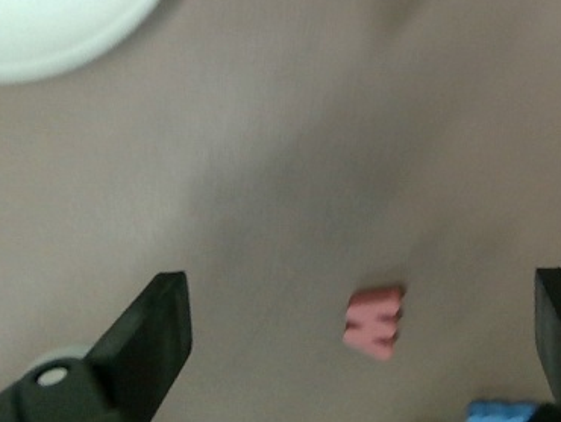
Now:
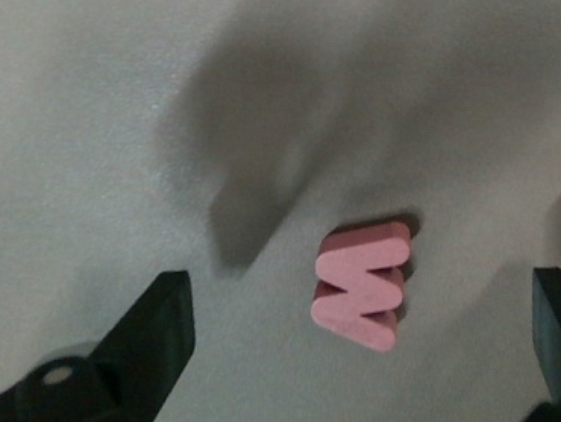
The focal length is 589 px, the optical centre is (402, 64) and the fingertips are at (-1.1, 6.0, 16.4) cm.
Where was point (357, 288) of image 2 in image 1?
[370, 326]
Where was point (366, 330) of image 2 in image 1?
[375, 349]
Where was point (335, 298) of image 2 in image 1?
[357, 331]
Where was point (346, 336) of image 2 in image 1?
[362, 353]
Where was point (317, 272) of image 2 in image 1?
[346, 317]
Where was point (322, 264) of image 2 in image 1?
[350, 312]
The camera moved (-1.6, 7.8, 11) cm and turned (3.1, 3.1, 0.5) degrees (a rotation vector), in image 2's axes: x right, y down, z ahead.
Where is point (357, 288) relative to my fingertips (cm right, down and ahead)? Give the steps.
Same point in image 1: (370, 326)
Lens distortion: small
Without the rotation = (370, 326) rotated by (-3.1, -3.1, -0.5) degrees = (339, 367)
Shift in y = 367 - 288 = 79 px
Pixels from centre = 367 - 64 = 303 px
Depth = (focal length × move down - pixels from centre × move ahead) / shift = (589 × 7.8 - 303 × 11) / 79 = (4594.2 - 3333) / 79 = 1261.2 / 79 = 16.0 cm
Right of the camera = (x - centre x) × depth / focal length = (357 - 402) × 16.0 / 589 = -1.2 cm
Down from the camera = (y - centre y) × depth / focal length = (288 - 64) × 16.0 / 589 = 6.1 cm
Offset = (right, down, depth) - fingertips = (-1.2, 6.1, 16.0) - (-1.1, 6.0, 16.4) = (-0.1, 0.1, -0.4) cm
Would the fingertips close on that exact spot? yes
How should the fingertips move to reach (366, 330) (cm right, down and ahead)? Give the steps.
Same point in image 1: (375, 349)
Lens distortion: small
Without the rotation = (375, 349) rotated by (-3.1, -3.1, -0.5) degrees = (344, 391)
Shift in y = 391 - 330 = 61 px
Pixels from centre = 391 - 64 = 327 px
Depth = (focal length × move down - pixels from centre × move ahead) / shift = (589 × 7.8 - 327 × 11) / 61 = (4594.2 - 3597) / 61 = 997.2 / 61 = 16.3 cm
Right of the camera = (x - centre x) × depth / focal length = (366 - 402) × 16.3 / 589 = -1.0 cm
Down from the camera = (y - centre y) × depth / focal length = (330 - 64) × 16.3 / 589 = 7.4 cm
Offset = (right, down, depth) - fingertips = (-1.0, 7.4, 16.3) - (-1.1, 6.0, 16.4) = (0.1, 1.4, -0.1) cm
Would the fingertips close on that exact spot? maybe
